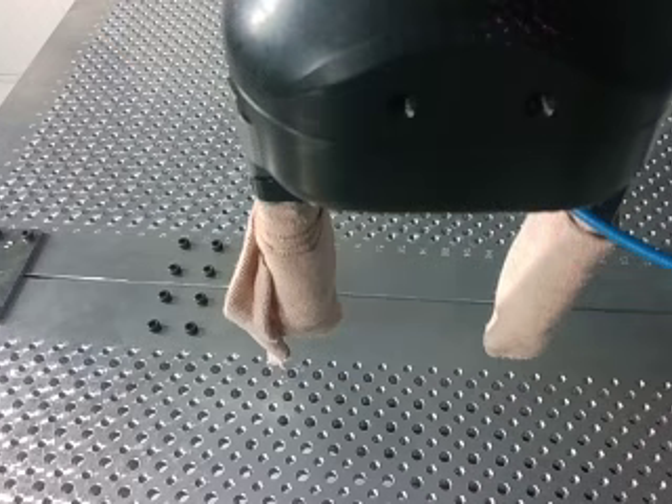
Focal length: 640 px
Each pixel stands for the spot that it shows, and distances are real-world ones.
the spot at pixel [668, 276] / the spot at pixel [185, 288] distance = 0.422 metres.
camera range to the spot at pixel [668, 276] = 0.543 metres.
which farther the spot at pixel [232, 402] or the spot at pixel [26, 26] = The spot at pixel [26, 26].
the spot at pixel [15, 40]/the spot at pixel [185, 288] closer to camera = The spot at pixel [185, 288].
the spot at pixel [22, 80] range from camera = 0.770 metres.
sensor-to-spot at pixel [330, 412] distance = 0.477 metres.
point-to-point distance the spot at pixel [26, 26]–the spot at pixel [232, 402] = 1.630 metres.
